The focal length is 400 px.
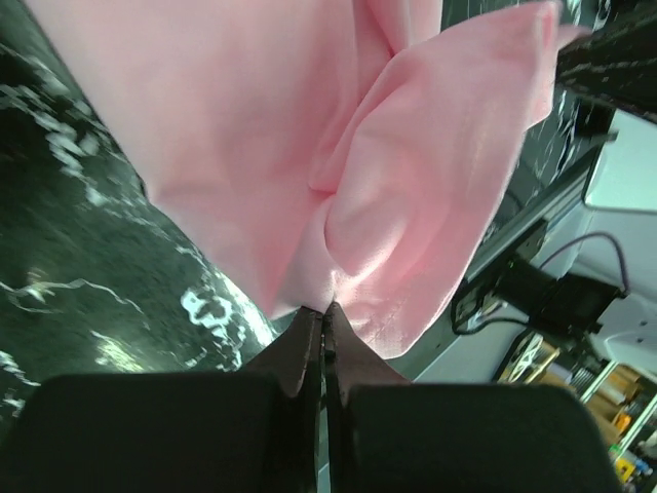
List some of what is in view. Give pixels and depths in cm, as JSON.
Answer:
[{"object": "cloth", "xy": [308, 175], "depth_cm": 22.5}]

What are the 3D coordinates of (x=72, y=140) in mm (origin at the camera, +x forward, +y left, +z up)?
(158, 103, 44)

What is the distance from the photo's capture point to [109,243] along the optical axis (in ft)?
0.619

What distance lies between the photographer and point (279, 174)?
22.0 centimetres

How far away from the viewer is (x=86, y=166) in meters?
0.166

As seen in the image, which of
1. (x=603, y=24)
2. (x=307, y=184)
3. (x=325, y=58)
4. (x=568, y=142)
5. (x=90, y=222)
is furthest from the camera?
(x=568, y=142)

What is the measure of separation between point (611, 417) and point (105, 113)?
4.121 m

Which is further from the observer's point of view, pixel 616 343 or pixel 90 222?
pixel 616 343

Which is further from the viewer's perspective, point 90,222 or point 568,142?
point 568,142

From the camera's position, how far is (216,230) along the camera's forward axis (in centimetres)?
20.9

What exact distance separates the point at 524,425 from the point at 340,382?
46mm

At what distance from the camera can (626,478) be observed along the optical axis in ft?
9.903

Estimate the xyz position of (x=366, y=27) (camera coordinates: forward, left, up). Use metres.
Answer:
(0.205, -0.019, 0.115)

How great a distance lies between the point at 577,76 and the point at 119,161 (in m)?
0.198

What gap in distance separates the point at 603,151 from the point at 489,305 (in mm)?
247

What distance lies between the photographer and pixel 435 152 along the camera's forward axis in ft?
0.482

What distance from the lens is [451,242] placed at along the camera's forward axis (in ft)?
0.529

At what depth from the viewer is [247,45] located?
17.9 cm
